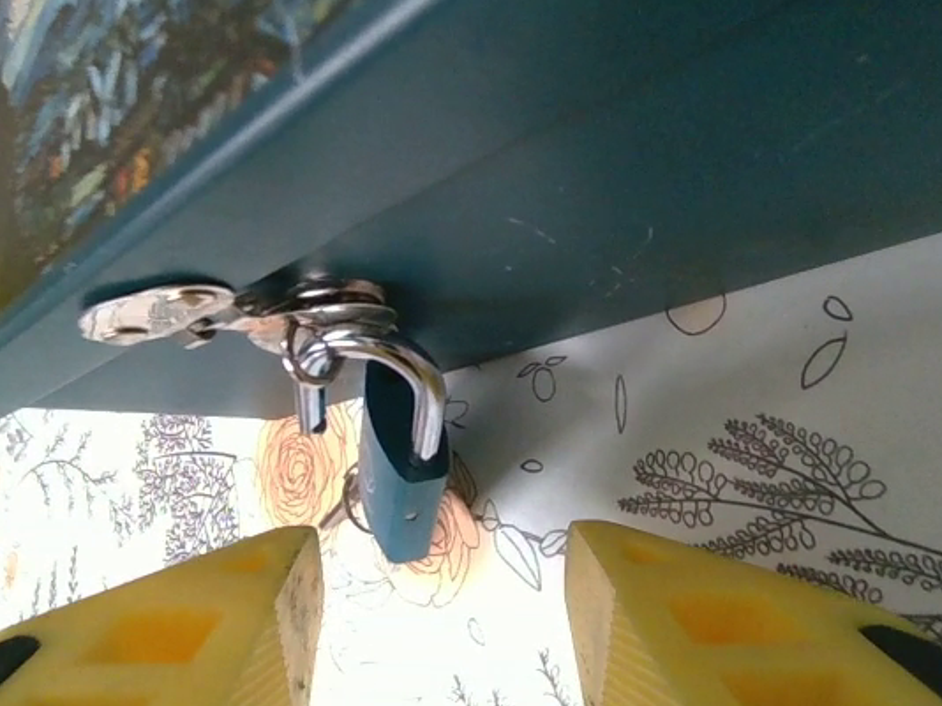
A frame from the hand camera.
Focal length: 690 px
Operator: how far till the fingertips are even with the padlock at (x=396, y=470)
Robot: 0.010 m
